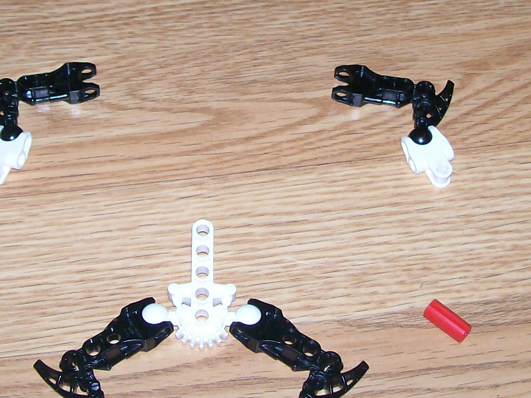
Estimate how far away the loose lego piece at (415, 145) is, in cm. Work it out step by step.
Endpoints: (336, 68), (446, 185)
Real size: about 6.4 cm
Size in pixels = sqrt((446 - 336)^2 + (185 - 68)^2) = 161 px
Focal length: about 1360 px
Distance from the camera = focal length * real size / size in pixels = 1360 * 6.4 / 161 = 54.1 cm
